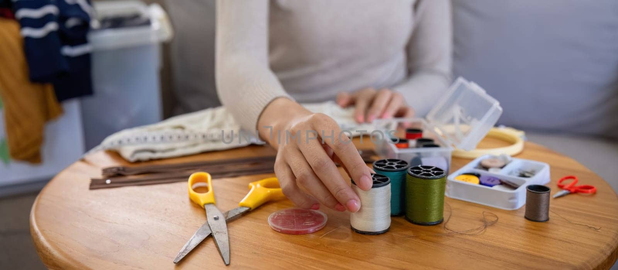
Judge whether the green thread spool at (425, 195) lies more than 130 centimeters away from the camera. (Y/N)
Answer: N
I'd like the distance from the camera to the plastic box lid at (465, 114). (Unit: cm) Roughly is fine. Just the number.
Answer: 97
Depth check: which is nearer the camera, the yellow-handled scissors at (244, 206) or the clear plastic storage box?
Answer: yellow-handled scissors
how much farther is the spot at pixel (241, 62) compared to the white sewing kit tray at (497, 190)
(Unit: cm) Roughly is fine. Just the number.
Answer: 20
Camera-to-folded cloth at (205, 134) range? (Unit: cm) Roughly is fine. Just the number.
Answer: 100
